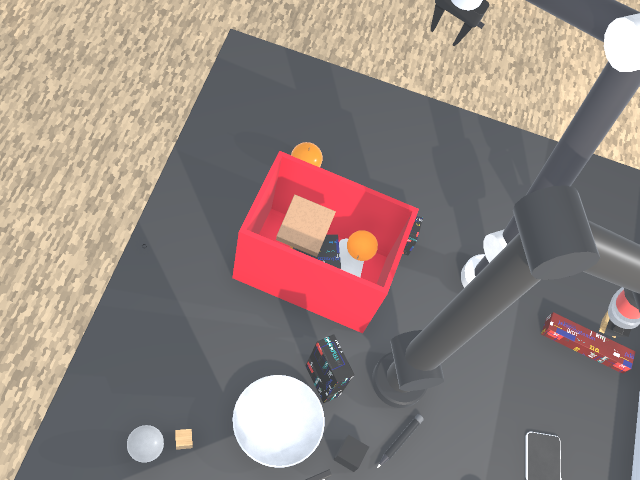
How far do you reckon the bowl at column 278, row 421 is from the marker at column 401, row 439?
Approximately 0.25 meters
State how much farther from the camera the surface at column 527, row 173 is than the surface at column 298, row 285.
Approximately 0.34 meters
please estimate depth for the ball at column 145, row 443
Approximately 1.37 meters
Estimate how far the surface at column 271, row 229 lies from the ball at column 145, row 443 in the physical scene.
Approximately 0.54 meters
Find the depth of the box at column 588, row 343.
Approximately 1.63 meters
